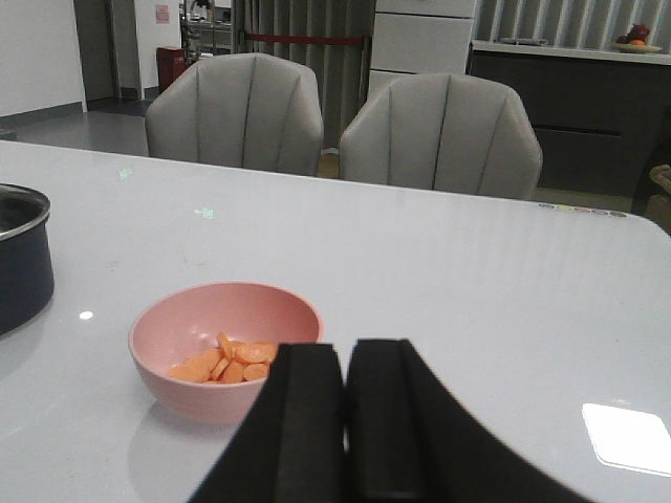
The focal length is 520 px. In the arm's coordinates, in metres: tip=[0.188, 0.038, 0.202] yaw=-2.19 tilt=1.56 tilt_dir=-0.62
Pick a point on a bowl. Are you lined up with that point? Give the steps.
Bowl: at (215, 351)
Spot straight below the gripper: (345, 381)
Offset right in the picture: about -0.096 m
Offset up in the picture: about 0.255 m
Picture right, in the arm's axes = (cos(yaw), sin(yaw)) = (cos(-2.19), sin(-2.19)) = (-0.580, -0.814)
Picture up, in the arm's axes = (-sin(yaw), cos(yaw)) = (0.814, -0.580)
Move = offset right * picture right + offset up * picture up = -0.096 * (-0.580, -0.814) + 0.255 * (0.814, -0.580) = (0.263, -0.070) m
Target = tip + move = (0.188, 0.038) + (0.263, -0.070) = (0.451, -0.032) m
Distance to move = sqrt(0.263^2 + (-0.070)^2) = 0.272 m
Lined up (within 0.02 m)? 0.272 >= 0.02, so no
